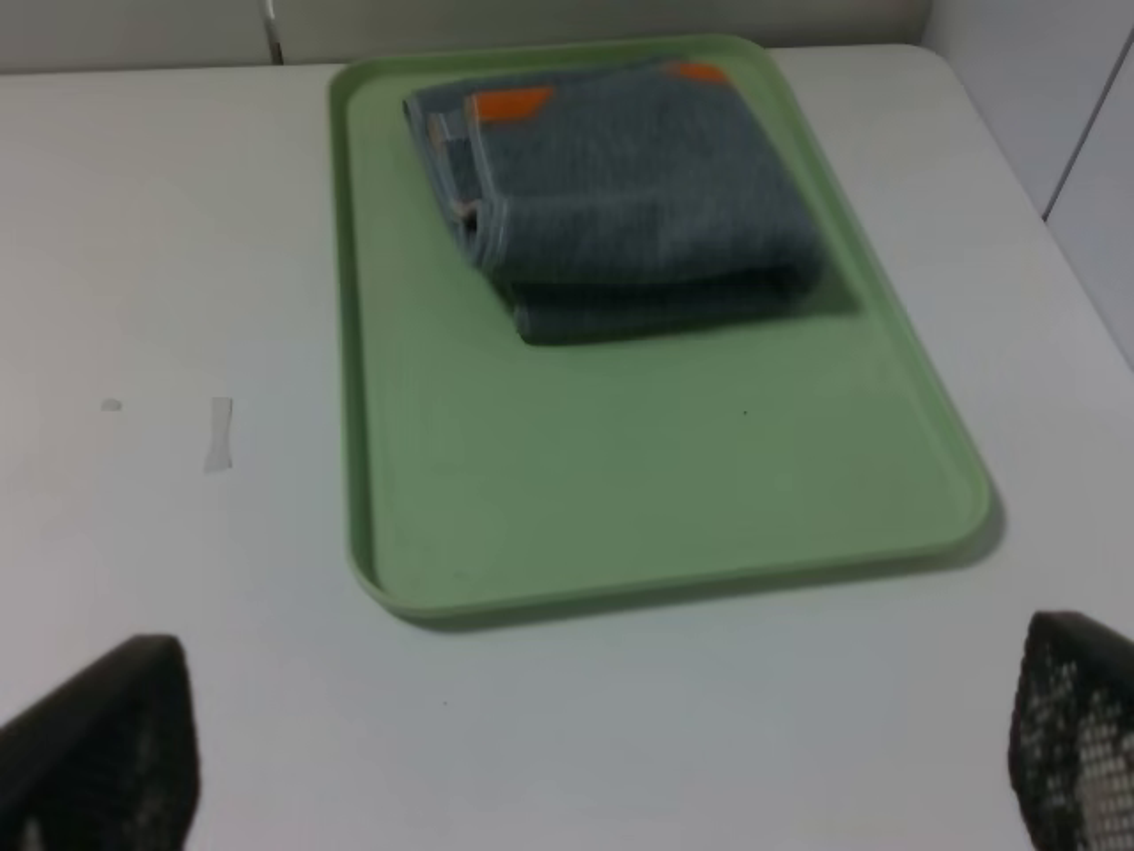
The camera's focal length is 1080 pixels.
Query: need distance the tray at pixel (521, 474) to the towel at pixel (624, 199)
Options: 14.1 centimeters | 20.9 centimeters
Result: 14.1 centimeters
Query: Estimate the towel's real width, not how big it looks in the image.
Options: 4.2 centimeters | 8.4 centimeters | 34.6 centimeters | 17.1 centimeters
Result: 17.1 centimeters
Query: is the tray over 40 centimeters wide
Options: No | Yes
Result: No
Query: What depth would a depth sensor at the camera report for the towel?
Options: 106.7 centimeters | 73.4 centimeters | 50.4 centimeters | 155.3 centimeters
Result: 50.4 centimeters
